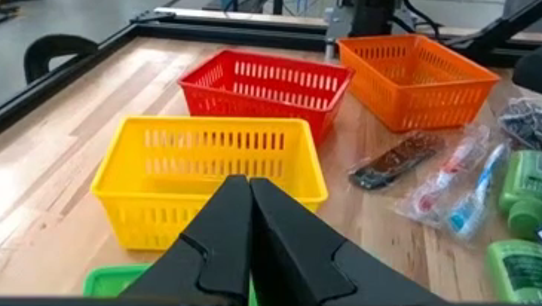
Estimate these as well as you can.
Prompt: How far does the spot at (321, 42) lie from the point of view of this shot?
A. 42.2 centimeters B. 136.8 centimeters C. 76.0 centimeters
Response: C. 76.0 centimeters

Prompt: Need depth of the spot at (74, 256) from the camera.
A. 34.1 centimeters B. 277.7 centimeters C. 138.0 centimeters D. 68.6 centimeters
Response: A. 34.1 centimeters

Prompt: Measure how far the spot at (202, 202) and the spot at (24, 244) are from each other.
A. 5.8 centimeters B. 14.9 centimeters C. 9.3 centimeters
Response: B. 14.9 centimeters

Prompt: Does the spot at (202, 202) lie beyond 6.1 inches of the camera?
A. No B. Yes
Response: B. Yes

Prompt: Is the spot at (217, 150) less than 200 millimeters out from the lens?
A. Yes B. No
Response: B. No

